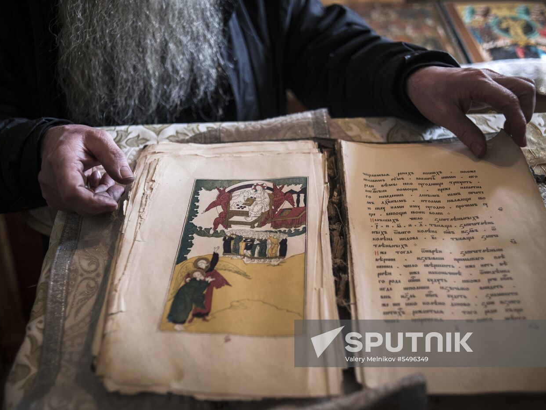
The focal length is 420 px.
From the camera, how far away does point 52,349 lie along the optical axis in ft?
1.38

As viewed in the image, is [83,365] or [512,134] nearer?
[83,365]

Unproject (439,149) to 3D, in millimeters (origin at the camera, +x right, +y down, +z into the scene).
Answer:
(232, -77, 583)

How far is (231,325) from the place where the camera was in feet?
1.30

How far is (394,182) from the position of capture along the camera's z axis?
53 cm

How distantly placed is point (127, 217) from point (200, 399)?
243 mm

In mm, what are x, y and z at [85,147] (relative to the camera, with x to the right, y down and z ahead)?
(-264, -80, 587)

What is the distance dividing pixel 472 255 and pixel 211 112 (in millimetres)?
720

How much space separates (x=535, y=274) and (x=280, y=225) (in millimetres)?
268

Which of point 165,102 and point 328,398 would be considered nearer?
point 328,398

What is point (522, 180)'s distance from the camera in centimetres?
52

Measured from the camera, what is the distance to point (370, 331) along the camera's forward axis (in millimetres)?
394

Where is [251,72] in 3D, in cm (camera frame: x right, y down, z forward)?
(-5, -33, 104)

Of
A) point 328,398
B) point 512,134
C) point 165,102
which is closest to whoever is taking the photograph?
point 328,398

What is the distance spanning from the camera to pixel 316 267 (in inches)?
17.4

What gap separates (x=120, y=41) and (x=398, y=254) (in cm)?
65

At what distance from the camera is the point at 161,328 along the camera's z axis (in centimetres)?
40

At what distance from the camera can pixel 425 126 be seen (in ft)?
2.22

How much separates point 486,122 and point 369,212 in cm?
31

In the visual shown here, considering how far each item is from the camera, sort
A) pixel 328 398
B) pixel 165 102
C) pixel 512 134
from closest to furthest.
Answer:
pixel 328 398 < pixel 512 134 < pixel 165 102

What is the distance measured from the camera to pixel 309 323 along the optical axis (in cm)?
39

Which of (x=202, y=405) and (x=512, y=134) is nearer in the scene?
(x=202, y=405)

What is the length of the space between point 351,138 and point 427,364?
37 cm
